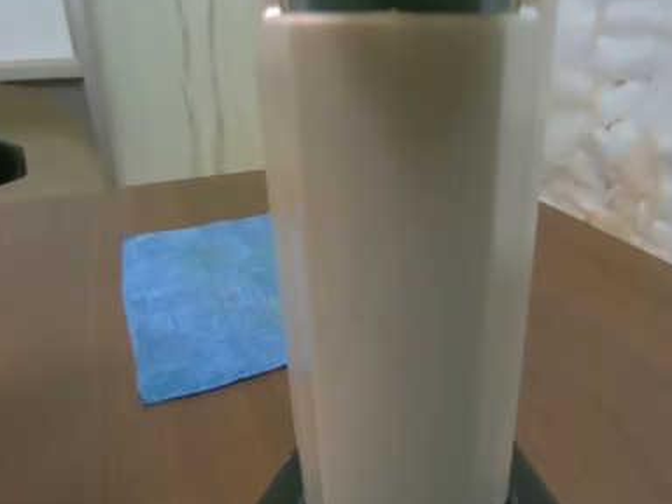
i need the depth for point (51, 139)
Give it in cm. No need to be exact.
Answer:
From where the picture was taken, point (51, 139) is about 139 cm away.
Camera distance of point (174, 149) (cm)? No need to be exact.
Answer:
The estimated depth of point (174, 149) from the camera is 154 cm.
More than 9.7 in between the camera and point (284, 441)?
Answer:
Yes
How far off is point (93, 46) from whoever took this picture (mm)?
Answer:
Point (93, 46) sits 1363 mm from the camera.
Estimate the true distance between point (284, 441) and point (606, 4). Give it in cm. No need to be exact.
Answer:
Between point (284, 441) and point (606, 4), the distance is 53 cm.
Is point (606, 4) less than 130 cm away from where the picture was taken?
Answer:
Yes
